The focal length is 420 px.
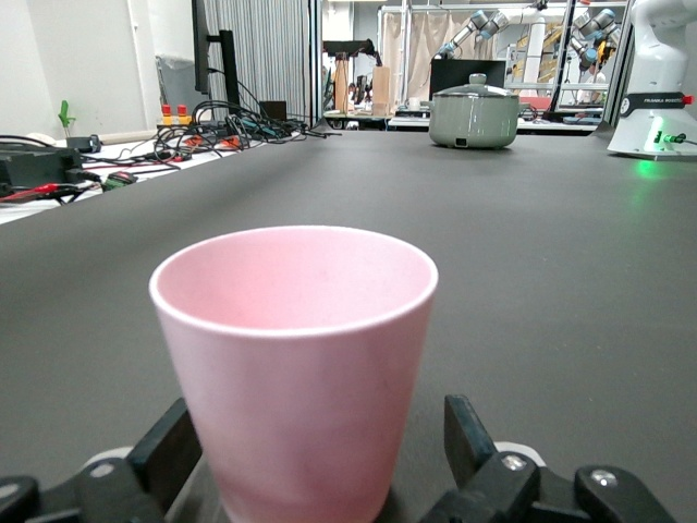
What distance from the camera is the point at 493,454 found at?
0.11m

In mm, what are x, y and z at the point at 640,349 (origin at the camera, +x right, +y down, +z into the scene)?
(157, 45, 227)

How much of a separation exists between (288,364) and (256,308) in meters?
0.07

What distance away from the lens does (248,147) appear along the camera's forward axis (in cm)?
116.7

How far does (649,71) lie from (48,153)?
3.964ft

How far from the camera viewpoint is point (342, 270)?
141 millimetres

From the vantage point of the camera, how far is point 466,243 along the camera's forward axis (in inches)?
15.49

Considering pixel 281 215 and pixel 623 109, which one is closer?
pixel 281 215

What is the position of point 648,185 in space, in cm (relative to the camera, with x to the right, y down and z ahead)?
(48.6, -13.2, 68.5)

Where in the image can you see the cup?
(294, 327)

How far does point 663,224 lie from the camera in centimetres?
46.0

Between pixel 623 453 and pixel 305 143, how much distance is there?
123.1cm

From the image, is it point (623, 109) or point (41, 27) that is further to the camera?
point (41, 27)

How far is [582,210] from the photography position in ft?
1.69

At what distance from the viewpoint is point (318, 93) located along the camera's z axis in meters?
1.77

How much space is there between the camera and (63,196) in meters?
0.55

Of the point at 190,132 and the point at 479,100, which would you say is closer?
the point at 479,100

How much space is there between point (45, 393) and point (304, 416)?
0.16 meters
